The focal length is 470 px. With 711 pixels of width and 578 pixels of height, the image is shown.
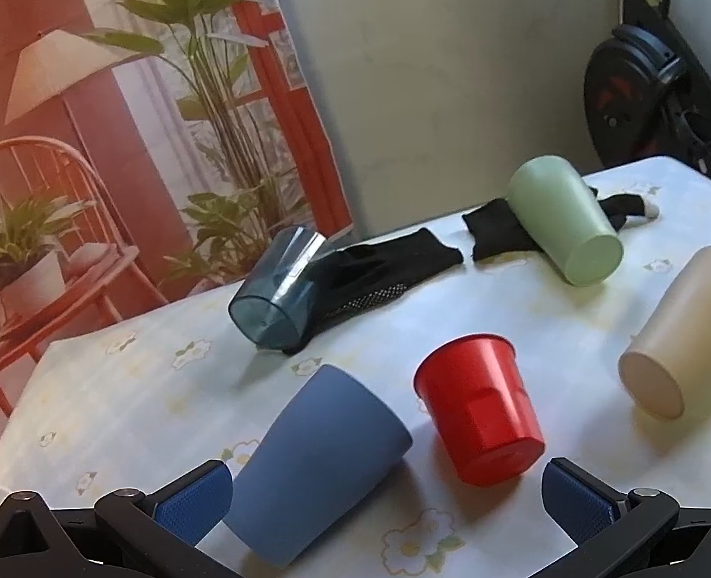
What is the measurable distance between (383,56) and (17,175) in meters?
0.937

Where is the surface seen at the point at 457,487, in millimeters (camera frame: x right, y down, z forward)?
(57, 111, 248)

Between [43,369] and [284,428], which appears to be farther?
[43,369]

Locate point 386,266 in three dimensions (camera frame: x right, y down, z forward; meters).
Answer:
(0.027, -0.021, 0.432)

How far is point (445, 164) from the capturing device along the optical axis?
4.507 feet

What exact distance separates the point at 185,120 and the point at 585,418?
879 mm

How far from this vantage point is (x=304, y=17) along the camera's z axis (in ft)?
3.614

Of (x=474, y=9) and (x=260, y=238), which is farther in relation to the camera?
(x=474, y=9)

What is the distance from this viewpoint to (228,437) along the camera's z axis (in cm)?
33.4

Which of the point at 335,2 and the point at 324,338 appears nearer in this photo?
the point at 324,338

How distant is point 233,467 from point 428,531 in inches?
5.84

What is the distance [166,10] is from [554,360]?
2.967 feet

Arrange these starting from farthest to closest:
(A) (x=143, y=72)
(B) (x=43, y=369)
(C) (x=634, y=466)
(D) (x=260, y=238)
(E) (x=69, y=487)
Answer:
(D) (x=260, y=238)
(A) (x=143, y=72)
(B) (x=43, y=369)
(E) (x=69, y=487)
(C) (x=634, y=466)

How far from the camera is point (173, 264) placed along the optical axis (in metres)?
0.945

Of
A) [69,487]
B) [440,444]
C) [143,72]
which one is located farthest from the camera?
[143,72]

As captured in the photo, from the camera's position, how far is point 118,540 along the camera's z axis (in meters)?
0.070

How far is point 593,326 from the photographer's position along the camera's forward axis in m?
0.311

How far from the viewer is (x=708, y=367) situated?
0.207 m

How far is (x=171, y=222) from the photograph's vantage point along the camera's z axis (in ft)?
3.005

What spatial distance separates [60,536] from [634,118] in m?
1.257

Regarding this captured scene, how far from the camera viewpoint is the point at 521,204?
1.254 ft

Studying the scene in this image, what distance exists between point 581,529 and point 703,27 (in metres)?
1.375

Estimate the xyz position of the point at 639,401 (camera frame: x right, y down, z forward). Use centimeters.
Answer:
(16.8, 6.3, 24.0)
